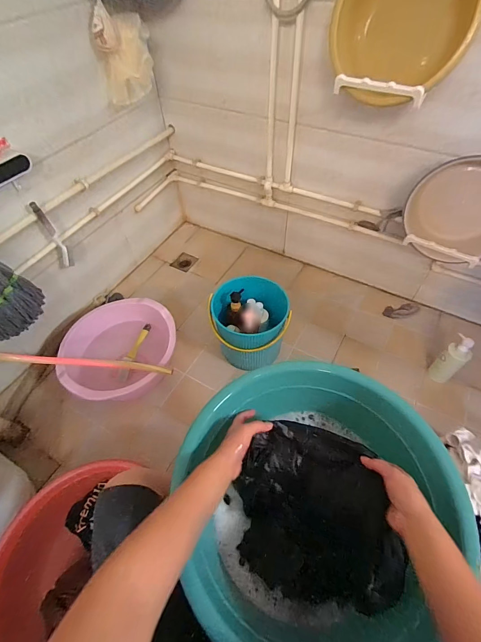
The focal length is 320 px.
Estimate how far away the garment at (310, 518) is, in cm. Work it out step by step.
Edge pixels: (320, 427), (320, 605)
True size ≈ 29.0 cm
Size in the image = 605 − 427 = 178 px
Depth = focal length × true size / size in the image = 320 × 29.0 / 178 = 52.1 cm
